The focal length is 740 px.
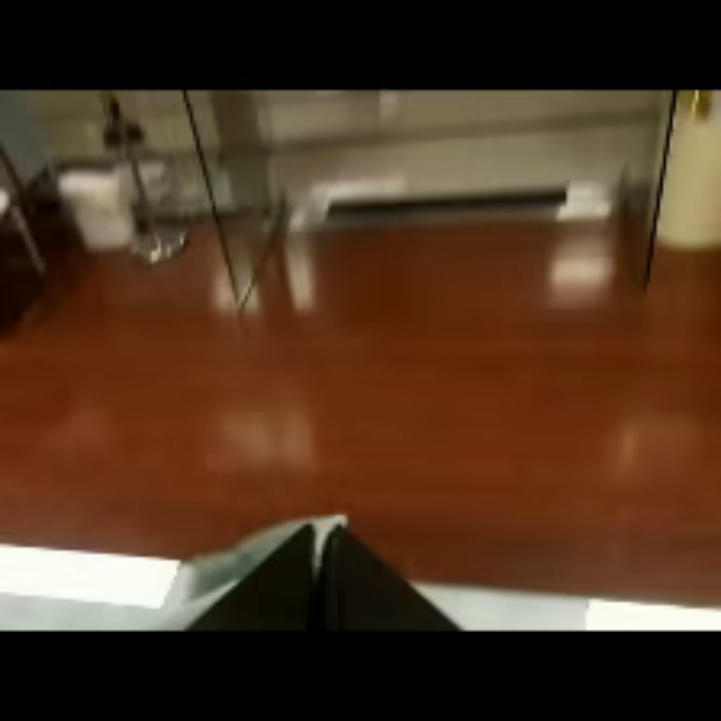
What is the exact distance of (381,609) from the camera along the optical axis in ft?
0.457

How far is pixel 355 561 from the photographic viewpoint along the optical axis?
0.169 meters
